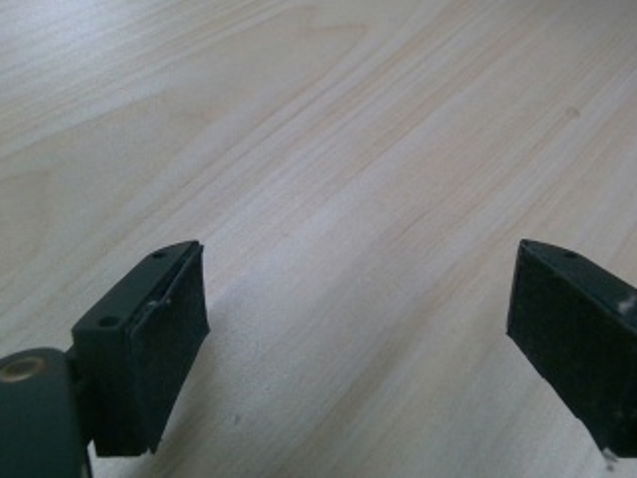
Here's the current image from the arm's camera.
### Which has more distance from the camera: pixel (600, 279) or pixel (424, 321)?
Pixel (424, 321).

